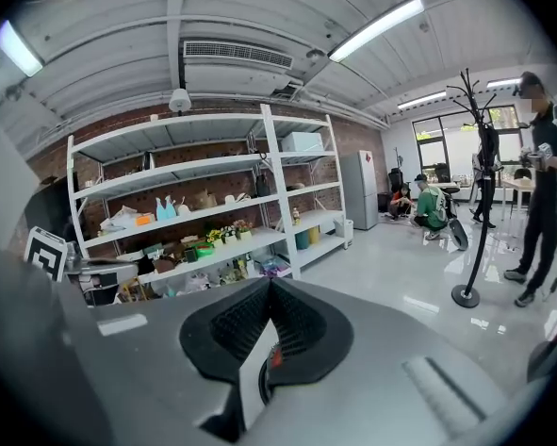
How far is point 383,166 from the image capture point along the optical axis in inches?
150.98

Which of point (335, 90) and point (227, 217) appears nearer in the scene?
point (227, 217)

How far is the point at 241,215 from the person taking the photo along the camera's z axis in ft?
5.95

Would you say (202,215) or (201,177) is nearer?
(202,215)

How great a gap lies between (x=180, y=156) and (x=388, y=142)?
5.63 meters

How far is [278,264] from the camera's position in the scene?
152.8 centimetres

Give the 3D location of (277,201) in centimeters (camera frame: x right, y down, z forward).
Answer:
(-1.3, -31.6, 205.4)

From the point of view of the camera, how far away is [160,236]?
53.88 inches

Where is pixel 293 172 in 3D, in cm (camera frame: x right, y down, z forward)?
(23.6, -78.3, 210.4)

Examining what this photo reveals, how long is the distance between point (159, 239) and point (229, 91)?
6.780 feet

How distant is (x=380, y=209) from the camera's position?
11.044 ft

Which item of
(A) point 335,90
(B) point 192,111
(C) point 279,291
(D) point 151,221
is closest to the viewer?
(C) point 279,291

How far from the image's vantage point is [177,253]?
1.13 meters

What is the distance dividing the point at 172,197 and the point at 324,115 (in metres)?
3.03

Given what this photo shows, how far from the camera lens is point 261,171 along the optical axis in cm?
184.0

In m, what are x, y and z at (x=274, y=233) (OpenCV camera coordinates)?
(-0.040, 0.113, 1.526)

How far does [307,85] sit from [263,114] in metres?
1.26

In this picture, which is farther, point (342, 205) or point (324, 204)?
point (324, 204)

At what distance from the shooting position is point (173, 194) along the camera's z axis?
4.567ft

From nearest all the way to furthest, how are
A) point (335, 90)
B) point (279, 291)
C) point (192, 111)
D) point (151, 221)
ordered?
point (279, 291) → point (151, 221) → point (192, 111) → point (335, 90)

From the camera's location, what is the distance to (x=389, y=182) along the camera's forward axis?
4069 mm

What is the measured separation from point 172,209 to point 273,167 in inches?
38.33

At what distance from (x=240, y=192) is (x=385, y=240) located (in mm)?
2256
